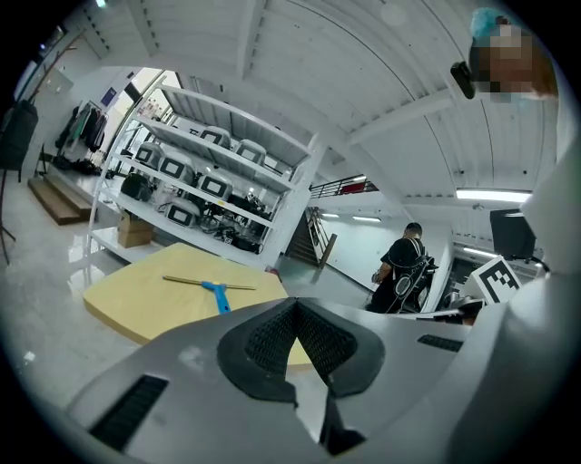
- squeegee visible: yes
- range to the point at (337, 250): 5.64m
